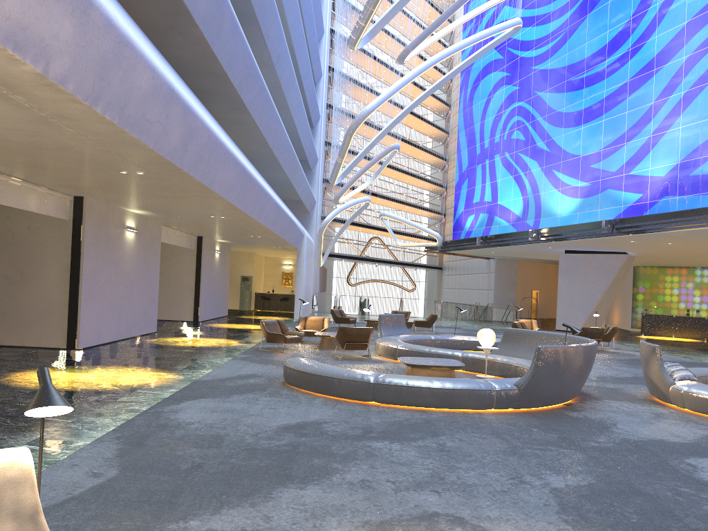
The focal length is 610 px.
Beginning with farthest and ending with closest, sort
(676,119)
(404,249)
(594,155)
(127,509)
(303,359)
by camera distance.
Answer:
(404,249) → (594,155) → (676,119) → (303,359) → (127,509)

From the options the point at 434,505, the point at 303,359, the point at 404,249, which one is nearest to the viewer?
the point at 434,505

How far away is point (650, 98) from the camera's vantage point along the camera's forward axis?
933 inches

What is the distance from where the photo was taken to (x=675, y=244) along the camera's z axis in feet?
83.6

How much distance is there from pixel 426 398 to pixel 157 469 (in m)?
4.26

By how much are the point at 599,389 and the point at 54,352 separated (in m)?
11.2

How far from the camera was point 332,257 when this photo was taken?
43.7 m

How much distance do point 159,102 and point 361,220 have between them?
3883 cm

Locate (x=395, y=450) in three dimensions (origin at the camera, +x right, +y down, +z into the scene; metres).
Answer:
(0.43, 1.73, 6.47)

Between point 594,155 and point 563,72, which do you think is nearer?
point 594,155

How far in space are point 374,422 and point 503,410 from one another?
229 centimetres

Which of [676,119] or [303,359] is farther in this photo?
[676,119]

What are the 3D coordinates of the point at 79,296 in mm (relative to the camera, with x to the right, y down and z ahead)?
(-6150, 235, 13713)

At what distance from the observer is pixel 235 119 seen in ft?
62.5

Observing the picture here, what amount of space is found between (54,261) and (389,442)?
10183mm

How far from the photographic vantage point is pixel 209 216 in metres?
16.8

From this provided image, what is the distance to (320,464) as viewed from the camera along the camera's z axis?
584 centimetres

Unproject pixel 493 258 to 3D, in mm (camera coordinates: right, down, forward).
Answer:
(10050, -1984, 44204)

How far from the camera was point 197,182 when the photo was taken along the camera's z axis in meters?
11.0

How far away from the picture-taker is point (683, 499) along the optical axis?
5.32 metres

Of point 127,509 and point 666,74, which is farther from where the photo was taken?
point 666,74

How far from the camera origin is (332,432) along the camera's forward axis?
7.12 metres

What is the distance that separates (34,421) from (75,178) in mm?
5686
